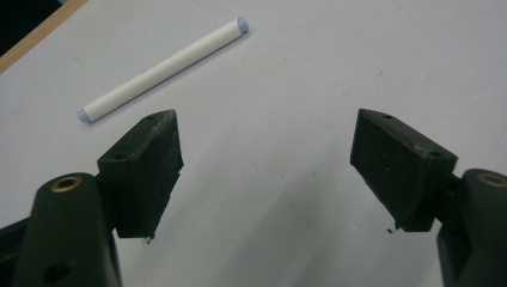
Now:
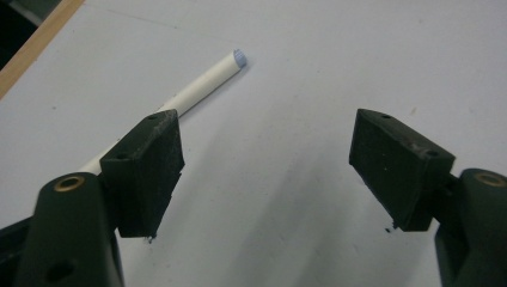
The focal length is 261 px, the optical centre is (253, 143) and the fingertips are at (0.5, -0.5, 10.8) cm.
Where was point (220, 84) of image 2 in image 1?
[223, 45]
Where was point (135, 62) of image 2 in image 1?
[152, 25]
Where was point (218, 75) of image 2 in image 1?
[222, 37]
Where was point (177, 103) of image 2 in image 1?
[183, 55]
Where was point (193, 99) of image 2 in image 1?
[197, 55]
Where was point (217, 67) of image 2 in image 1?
[222, 29]
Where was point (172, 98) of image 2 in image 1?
[179, 51]
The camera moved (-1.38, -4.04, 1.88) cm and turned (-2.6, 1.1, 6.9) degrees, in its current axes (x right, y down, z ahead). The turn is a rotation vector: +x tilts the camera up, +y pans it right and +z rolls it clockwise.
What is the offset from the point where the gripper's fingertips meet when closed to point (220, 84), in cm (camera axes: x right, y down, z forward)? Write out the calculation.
Match in image 1: (223, 45)
Lens distortion: small
Without the rotation = (223, 45) rotated by (2.6, -1.1, -6.9) degrees = (205, 36)
Disparity in y = 36 - 84 = -48 px
Pixels from centre = 36 - 143 = -107 px
Depth = (focal length * move down - pixels from centre * move ahead) / disparity = (261 * (-4.04) - (-107) * 1.88) / (-48) = (-1054.44 - (-201.16)) / (-48) = -853.28 / (-48) = 17.8 cm
Right of the camera = (x - centre x) * depth / focal length = (220 - 253) * 17.8 / 261 = -2.3 cm
Down from the camera = (y - centre y) * depth / focal length = (84 - 143) * 17.8 / 261 = -4.0 cm
Offset = (right, down, depth) - fingertips = (-2.3, -4.0, 17.8) - (0.5, -0.5, 10.8) = (-2.8, -3.5, 7.0) cm
Between the fingers? no
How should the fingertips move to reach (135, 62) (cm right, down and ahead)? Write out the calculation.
Match in image 1: (152, 25)
Lens distortion: small
Without the rotation = (152, 25) rotated by (2.6, -1.1, -6.9) degrees = (129, 23)
Disparity in y = 23 - 62 = -39 px
Pixels from centre = 23 - 143 = -120 px
Depth = (focal length * move down - pixels from centre * move ahead) / disparity = (261 * (-4.04) - (-120) * 1.88) / (-39) = (-1054.44 - (-225.6)) / (-39) = -828.84 / (-39) = 21.3 cm
Right of the camera = (x - centre x) * depth / focal length = (135 - 253) * 21.3 / 261 = -9.6 cm
Down from the camera = (y - centre y) * depth / focal length = (62 - 143) * 21.3 / 261 = -6.6 cm
Offset = (right, down, depth) - fingertips = (-9.6, -6.6, 21.3) - (0.5, -0.5, 10.8) = (-10.1, -6.1, 10.5) cm
Between the fingers? no
